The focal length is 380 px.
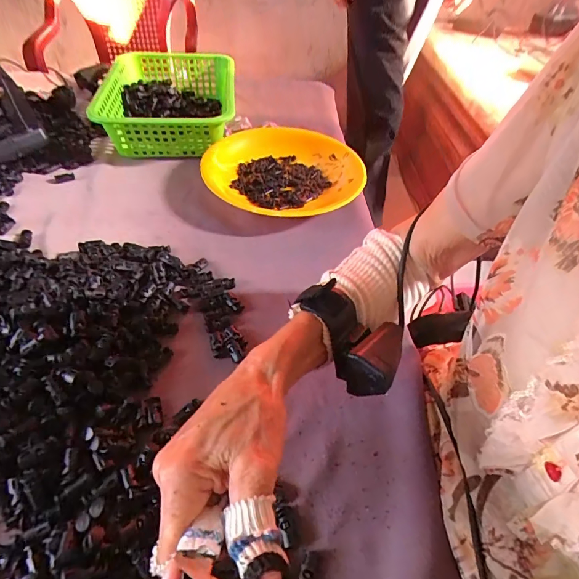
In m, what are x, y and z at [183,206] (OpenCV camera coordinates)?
(-0.157, -0.124, 0.559)

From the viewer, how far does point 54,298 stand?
371mm

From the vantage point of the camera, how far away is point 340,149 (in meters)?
0.630

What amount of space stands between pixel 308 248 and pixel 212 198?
16.4 centimetres

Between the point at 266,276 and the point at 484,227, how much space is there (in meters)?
0.326

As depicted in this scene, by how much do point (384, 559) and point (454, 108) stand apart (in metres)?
1.426

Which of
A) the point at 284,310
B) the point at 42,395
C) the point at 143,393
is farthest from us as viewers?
the point at 284,310

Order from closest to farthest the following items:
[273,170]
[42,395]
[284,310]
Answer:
[42,395], [284,310], [273,170]

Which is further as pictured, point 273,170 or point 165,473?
point 273,170

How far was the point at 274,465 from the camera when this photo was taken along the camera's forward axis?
0.645ft

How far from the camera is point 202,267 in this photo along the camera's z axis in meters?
0.461

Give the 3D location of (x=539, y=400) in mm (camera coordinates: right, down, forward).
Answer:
(143, 63, 214)

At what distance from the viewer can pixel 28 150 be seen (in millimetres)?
581

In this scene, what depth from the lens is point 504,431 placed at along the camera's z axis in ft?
0.784

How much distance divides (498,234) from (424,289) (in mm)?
100

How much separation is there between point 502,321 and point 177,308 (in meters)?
0.315

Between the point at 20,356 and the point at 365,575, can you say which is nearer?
the point at 365,575

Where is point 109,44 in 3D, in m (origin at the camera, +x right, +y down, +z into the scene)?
(-0.586, -0.801, 1.224)

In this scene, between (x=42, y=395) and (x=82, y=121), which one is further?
(x=82, y=121)

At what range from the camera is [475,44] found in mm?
1336

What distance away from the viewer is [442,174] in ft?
4.520

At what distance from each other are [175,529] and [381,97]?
98.5 centimetres

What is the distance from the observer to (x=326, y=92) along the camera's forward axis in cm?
87.1
